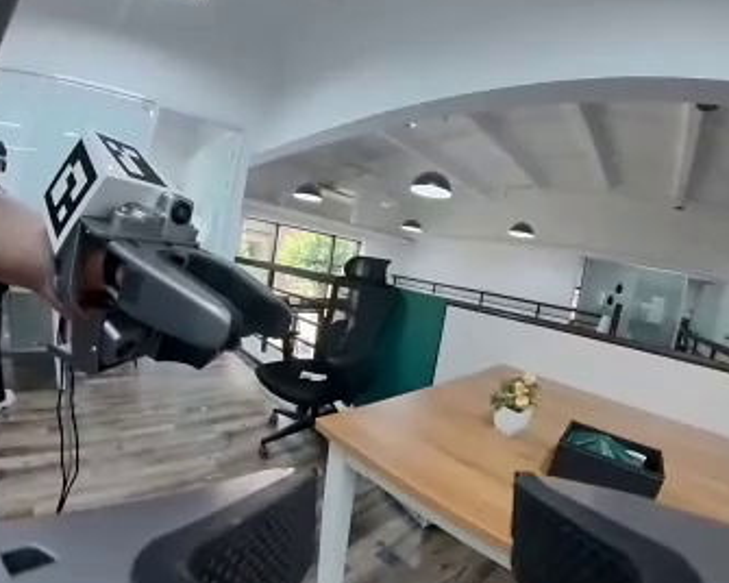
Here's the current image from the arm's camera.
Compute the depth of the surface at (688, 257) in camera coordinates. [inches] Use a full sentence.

In camera coordinates, the surface at (688, 257) has a depth of 162.4 in.

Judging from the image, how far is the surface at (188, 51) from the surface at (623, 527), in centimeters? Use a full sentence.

The direct distance between the surface at (188, 51) and the surface at (623, 527) works out to 406.0 cm.

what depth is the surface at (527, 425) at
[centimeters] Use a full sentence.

The distance between the lens and the surface at (527, 425) is 75.9 cm.

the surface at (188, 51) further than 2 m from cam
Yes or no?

yes

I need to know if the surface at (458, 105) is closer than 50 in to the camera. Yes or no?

no

